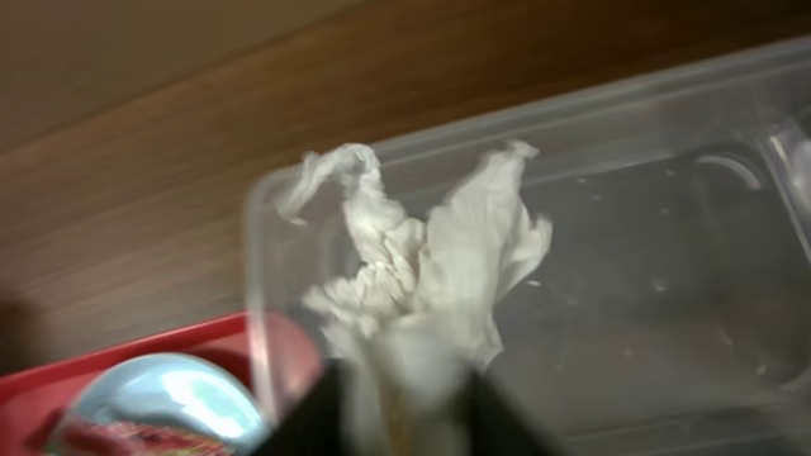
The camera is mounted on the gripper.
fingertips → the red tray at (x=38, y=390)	37.7 centimetres
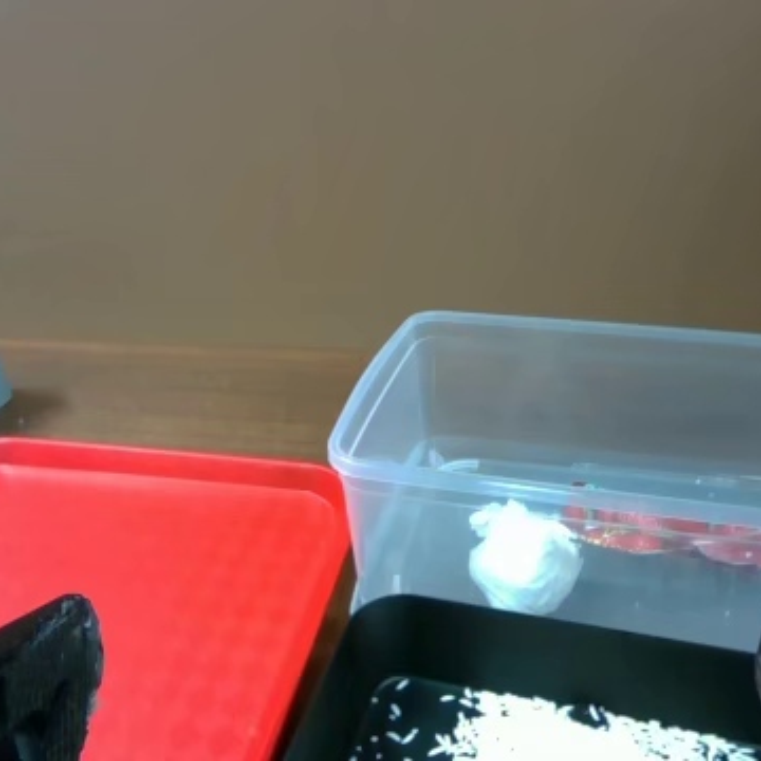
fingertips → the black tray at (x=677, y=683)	22.7 centimetres
